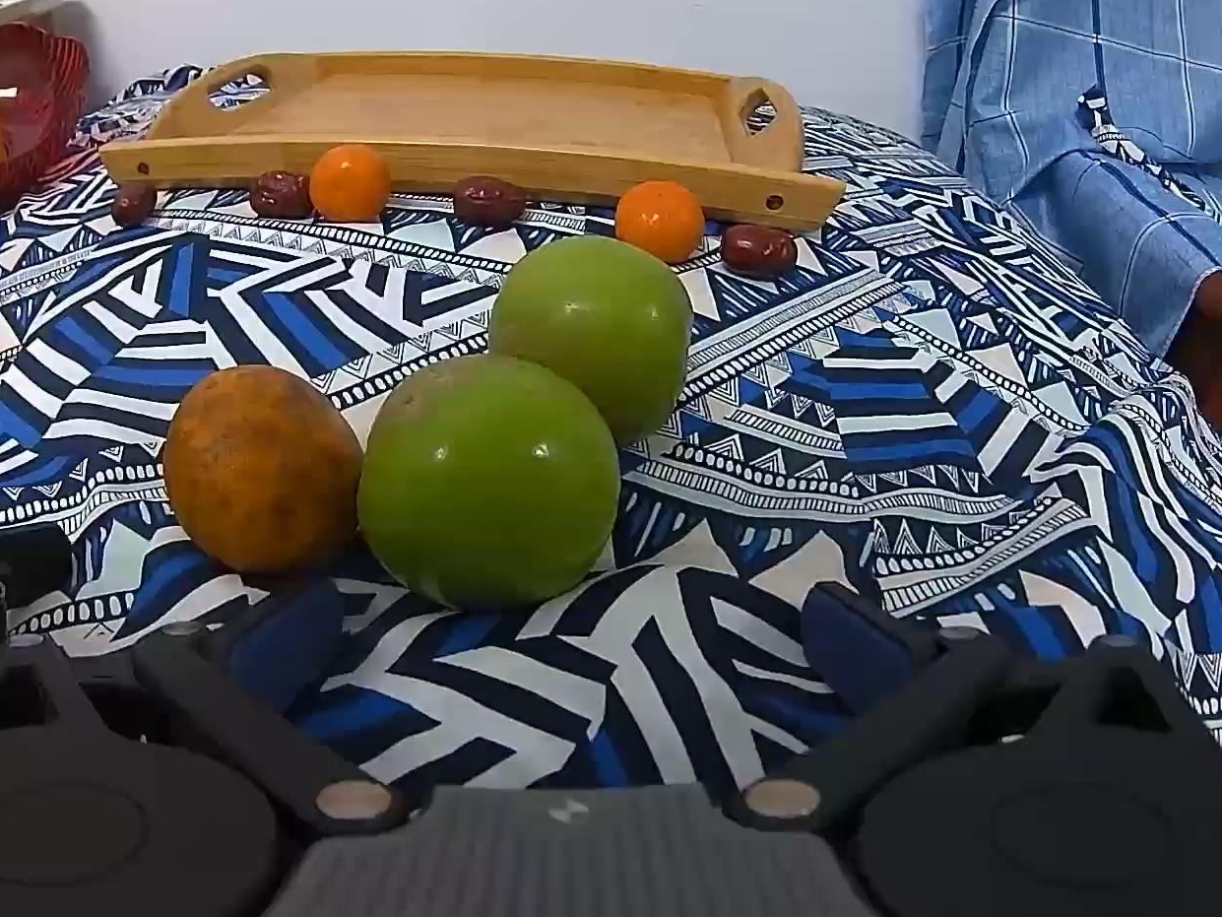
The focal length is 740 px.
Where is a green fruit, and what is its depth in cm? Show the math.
Location: (489, 471)
Opposite edges: (363, 461), (616, 505)
Size in the image = sqrt((616 - 363)**2 + (505 - 461)**2) = 257 px
Actual size ~ 5.3 cm
Depth = focal length * actual size / size in the image = 740 * 5.3 / 257 = 15.3 cm
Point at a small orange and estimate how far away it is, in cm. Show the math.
Location: (659, 218)
Opposite edges: (623, 198), (702, 238)
Size in the image = sqrt((702 - 623)**2 + (238 - 198)**2) = 89 px
Actual size ~ 3.5 cm
Depth = focal length * actual size / size in the image = 740 * 3.5 / 89 = 29.1 cm
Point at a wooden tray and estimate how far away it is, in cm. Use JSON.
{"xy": [566, 155], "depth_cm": 30.7}
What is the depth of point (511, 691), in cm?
12.7
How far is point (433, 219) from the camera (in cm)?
30.4
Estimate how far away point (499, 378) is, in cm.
14.9
